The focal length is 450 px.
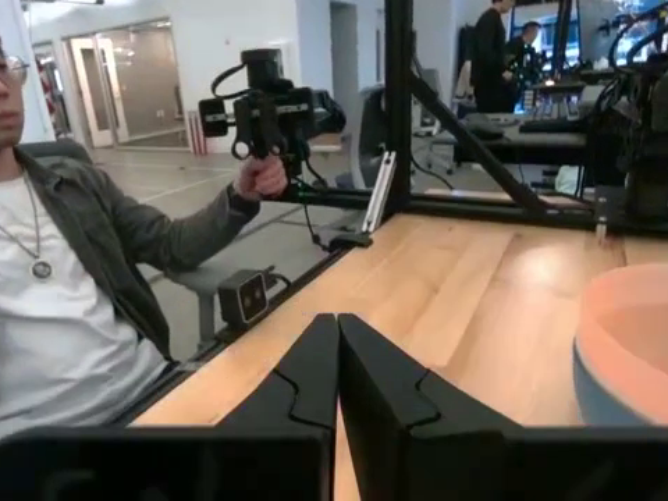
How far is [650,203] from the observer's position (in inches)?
25.76

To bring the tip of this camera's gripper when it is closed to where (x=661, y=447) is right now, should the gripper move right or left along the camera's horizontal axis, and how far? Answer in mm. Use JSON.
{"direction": "right", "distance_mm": 24}

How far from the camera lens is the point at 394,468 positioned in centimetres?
6.6

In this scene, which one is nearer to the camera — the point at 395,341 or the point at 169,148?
the point at 395,341

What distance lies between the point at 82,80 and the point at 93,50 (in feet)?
1.10

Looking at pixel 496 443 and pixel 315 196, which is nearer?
pixel 496 443

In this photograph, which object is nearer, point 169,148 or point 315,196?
point 315,196

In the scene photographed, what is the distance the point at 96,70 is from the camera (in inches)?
185.73

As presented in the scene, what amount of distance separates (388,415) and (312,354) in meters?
0.02

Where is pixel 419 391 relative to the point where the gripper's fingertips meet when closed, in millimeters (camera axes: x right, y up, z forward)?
(10, -2, -41)

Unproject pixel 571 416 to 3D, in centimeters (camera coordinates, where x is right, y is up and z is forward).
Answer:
(16.9, -11.9, 33.3)

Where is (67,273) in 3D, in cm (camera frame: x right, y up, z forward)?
(-44.8, -3.8, 72.2)

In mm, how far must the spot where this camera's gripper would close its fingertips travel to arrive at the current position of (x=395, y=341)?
329

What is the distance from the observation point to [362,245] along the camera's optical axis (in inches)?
25.85

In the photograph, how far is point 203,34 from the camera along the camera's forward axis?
465.0cm

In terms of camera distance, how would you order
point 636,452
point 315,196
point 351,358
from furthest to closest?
point 315,196 → point 351,358 → point 636,452

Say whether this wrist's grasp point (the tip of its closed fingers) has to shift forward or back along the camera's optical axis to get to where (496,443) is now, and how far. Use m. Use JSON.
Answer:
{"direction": "back", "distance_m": 0.069}

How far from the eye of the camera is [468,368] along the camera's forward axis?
1.272 ft

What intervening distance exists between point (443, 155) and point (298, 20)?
4.27 meters

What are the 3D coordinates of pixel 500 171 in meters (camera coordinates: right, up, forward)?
(0.252, 0.120, 0.710)

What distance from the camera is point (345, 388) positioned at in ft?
0.30

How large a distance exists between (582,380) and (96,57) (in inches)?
222.01

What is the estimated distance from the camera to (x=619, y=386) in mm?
209

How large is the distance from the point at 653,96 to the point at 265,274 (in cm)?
51.9

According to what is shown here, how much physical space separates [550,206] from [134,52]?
5152mm

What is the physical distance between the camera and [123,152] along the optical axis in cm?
493.6

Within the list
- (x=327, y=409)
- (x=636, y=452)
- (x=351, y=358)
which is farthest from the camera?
(x=351, y=358)
